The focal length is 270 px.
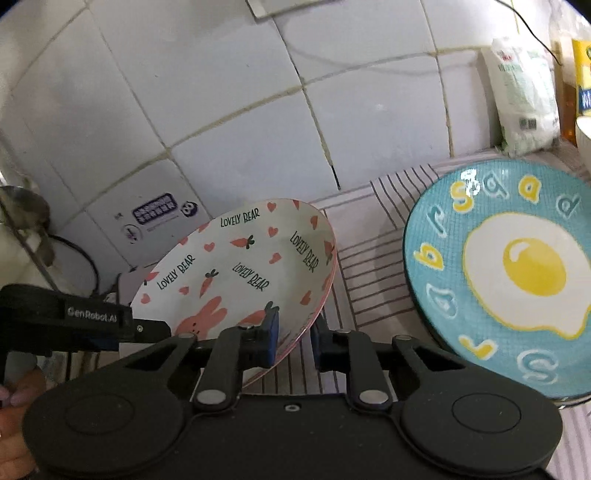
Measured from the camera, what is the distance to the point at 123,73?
20.6cm

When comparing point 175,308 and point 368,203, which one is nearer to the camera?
point 175,308

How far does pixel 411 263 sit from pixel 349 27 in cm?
24.6

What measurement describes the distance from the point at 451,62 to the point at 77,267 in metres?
0.61

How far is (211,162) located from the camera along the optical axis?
299 millimetres

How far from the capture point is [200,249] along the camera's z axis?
252 millimetres

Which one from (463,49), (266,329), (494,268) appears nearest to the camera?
(266,329)

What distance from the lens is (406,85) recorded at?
0.25 metres

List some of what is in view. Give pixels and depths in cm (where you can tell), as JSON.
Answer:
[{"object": "yellow box", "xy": [584, 84]}, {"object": "white tiled wall", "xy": [229, 92], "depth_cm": 24.7}, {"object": "white bag", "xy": [524, 95]}]

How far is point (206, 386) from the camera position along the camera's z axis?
2.35 inches

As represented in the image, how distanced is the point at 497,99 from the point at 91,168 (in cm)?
50.5

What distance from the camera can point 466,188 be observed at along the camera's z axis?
221 millimetres

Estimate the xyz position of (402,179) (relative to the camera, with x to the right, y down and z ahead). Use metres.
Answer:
(0.127, -0.091, 0.301)

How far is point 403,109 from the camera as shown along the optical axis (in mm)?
273

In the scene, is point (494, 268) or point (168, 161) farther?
point (168, 161)

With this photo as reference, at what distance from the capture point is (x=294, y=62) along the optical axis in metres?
0.23

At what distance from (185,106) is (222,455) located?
12.11 inches

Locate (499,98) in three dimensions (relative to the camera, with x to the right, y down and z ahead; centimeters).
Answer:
(23.6, -18.2, 21.1)
